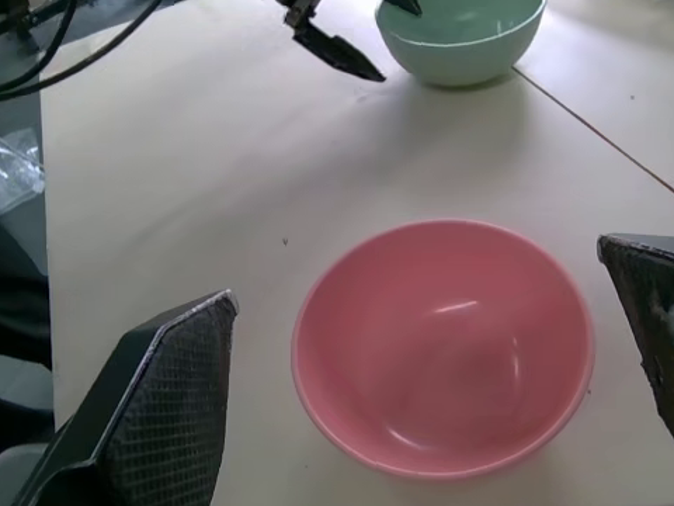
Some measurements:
point <587, 23> or point <96, 329> nearer to camera
[a] point <96, 329>
[b] point <587, 23>
[a] point <96, 329>
How far off is point <393, 96> from whoever took this picture?
[a] 453 mm
[b] 216 mm
[a] 453 mm
is point <524, 11> nearer to camera compared to point <652, 276>
[a] No
[b] Yes
[a] No
At what distance from the camera does point <438, 125> appear?
[a] 1178 mm
[b] 700 mm
[c] 416 mm
[c] 416 mm
